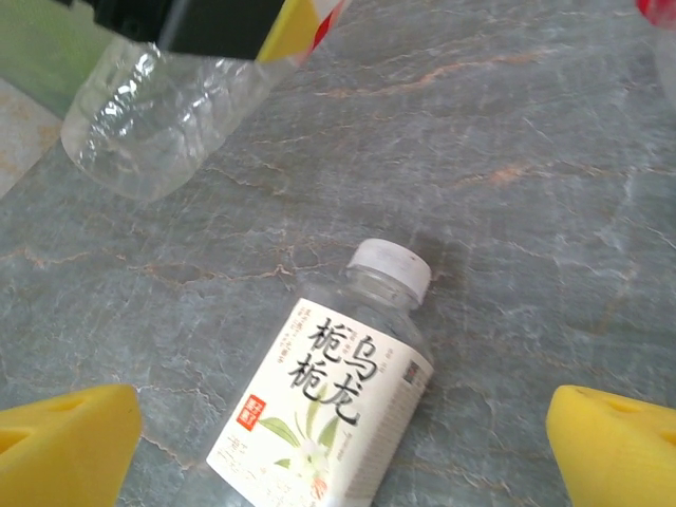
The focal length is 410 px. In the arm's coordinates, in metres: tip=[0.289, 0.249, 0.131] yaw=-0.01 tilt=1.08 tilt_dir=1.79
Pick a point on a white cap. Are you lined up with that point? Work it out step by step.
White cap: at (381, 256)
Spot straight below the gripper: (445, 460)
Error right in the image ≈ -0.010 m
Error up in the image ≈ 0.083 m
Image right, in the arm's axes = (cos(yaw), sin(yaw)) = (cos(-0.01), sin(-0.01)) = (1.000, -0.010)
Image up, in the arm's axes = (-sin(yaw), cos(yaw)) = (0.010, 1.000)
Move = error right × image right + error up × image up = -0.010 × (1.000, -0.010) + 0.083 × (0.010, 1.000) = (-0.009, 0.083) m
Goal = tip + move = (0.289, 0.249) + (-0.009, 0.083) = (0.280, 0.332) m
Distance to move = √((-0.009)² + 0.083²) = 0.083 m
Lined up (within 0.02 m)? 0.083 ≥ 0.02, so no
